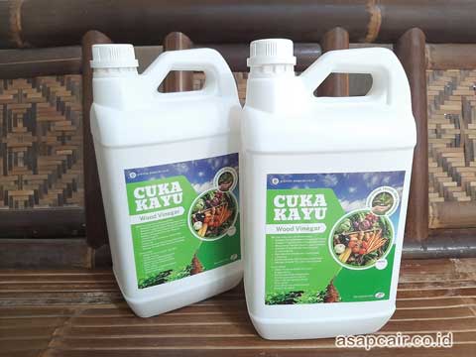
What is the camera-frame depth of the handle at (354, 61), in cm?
38.5
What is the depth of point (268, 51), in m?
0.362
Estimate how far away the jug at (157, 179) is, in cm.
48.3
